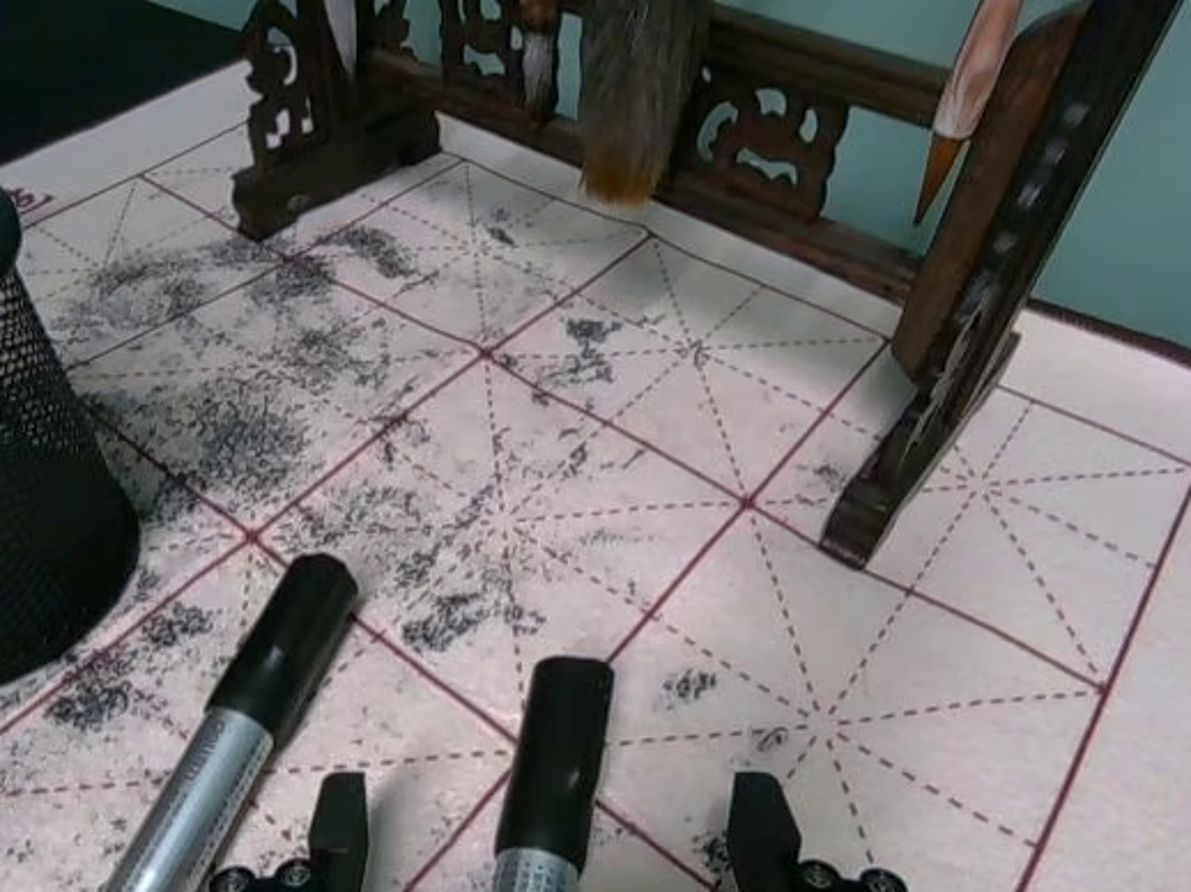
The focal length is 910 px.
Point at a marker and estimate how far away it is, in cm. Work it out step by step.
Location: (254, 709)
Edges: (154, 803), (222, 842)
Span in pixels = sqrt((222 - 154)^2 + (842 - 803)^2) = 78 px
Physical span ≈ 1.6 cm
Depth = focal length * physical span / span in pixels = 910 * 1.6 / 78 = 18.7 cm
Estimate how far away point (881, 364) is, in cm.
30.2
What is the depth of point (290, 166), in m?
0.346
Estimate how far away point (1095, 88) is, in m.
0.185
